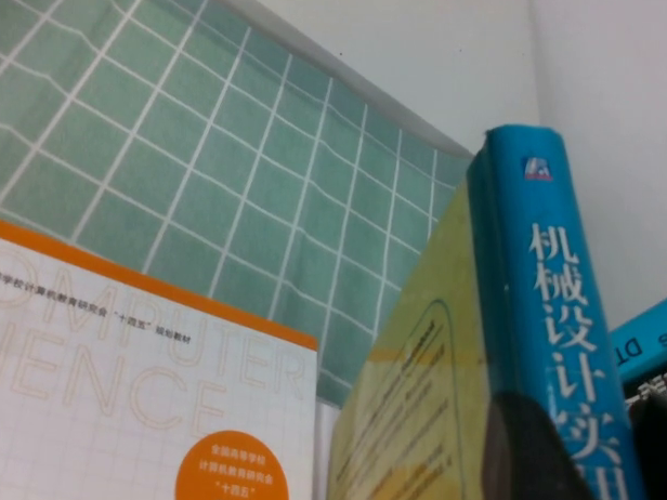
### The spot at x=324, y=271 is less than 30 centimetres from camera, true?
no

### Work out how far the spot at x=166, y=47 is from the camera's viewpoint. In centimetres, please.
48.7 centimetres

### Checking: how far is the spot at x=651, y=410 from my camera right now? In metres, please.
0.110 metres

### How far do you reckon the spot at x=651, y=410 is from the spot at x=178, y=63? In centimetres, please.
44.3 centimetres

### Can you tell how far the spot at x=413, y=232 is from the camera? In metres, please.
0.523 metres

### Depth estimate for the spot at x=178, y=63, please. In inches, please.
19.1 inches

